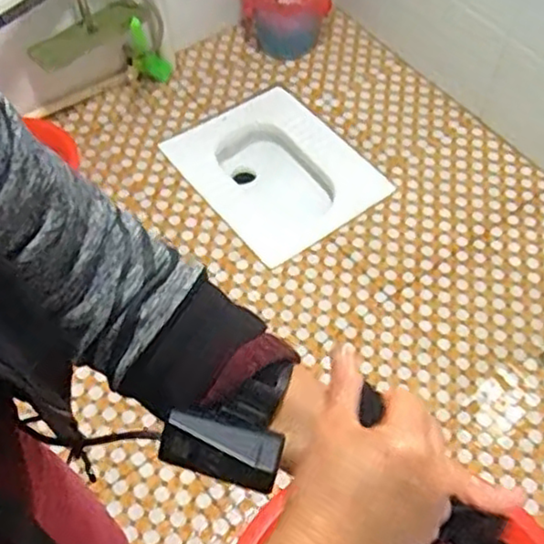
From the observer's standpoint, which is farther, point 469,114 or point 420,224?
point 469,114

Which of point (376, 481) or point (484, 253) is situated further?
point (484, 253)

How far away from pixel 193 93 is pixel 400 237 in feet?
2.50

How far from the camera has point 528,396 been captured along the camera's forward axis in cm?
143.3

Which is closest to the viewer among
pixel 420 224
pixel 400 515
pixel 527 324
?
pixel 400 515

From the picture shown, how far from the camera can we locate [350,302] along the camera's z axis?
157.4 centimetres

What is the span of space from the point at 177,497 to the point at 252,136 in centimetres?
103.9

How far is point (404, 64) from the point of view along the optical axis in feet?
6.49

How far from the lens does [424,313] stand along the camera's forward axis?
154.7cm

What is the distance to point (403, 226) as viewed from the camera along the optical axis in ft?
5.54

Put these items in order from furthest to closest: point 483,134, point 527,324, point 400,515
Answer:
point 483,134 > point 527,324 > point 400,515

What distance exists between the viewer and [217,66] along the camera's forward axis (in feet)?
6.65

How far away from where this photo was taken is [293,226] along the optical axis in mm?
1832

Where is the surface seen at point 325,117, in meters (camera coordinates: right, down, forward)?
(0.149, -0.430, 1.891)

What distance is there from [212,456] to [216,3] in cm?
192.9

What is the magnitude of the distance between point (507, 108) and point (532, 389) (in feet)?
2.51

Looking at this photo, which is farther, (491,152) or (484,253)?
(491,152)

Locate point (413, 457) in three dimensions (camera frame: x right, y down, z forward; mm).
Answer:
(71, 94, 338)

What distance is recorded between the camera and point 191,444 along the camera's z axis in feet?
1.25

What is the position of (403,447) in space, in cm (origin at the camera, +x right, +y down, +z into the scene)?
(6.7, 9.0, 34.2)

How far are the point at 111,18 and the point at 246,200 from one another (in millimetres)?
581

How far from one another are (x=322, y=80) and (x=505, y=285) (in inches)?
33.07

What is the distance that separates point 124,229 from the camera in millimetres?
415
